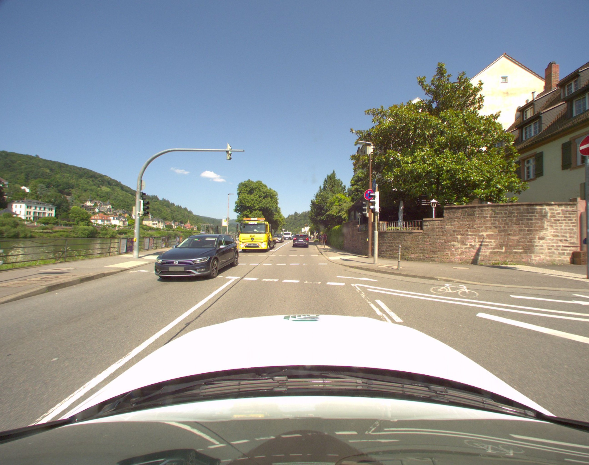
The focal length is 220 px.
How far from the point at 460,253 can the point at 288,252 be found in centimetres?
1176

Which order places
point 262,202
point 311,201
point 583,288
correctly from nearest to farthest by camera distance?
point 583,288 → point 311,201 → point 262,202

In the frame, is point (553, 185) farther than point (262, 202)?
No

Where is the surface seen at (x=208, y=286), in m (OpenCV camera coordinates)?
(-2.59, 1.59, 6.37)

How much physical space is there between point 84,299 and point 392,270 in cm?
882

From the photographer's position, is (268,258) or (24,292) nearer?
(24,292)

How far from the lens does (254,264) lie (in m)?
11.1

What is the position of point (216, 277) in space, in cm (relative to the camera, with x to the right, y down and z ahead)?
(-285, 159, 767)

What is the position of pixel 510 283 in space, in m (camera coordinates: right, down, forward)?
(5.75, 1.40, 5.99)

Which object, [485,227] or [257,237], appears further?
[257,237]

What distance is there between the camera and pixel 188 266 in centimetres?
712

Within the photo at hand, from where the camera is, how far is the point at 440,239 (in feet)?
32.2

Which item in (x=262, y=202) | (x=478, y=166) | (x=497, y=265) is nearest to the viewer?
(x=497, y=265)

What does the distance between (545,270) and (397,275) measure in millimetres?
4979

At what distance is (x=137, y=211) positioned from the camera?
40.5 feet

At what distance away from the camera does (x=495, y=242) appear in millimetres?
8933

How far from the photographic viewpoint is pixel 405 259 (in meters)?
10.8

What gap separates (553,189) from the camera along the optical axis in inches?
488

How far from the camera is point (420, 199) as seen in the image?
1649 cm

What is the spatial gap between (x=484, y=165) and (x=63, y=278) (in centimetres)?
1712

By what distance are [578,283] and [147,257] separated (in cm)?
1804

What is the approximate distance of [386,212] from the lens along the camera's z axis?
19.6 meters

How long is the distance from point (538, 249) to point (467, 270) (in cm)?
357
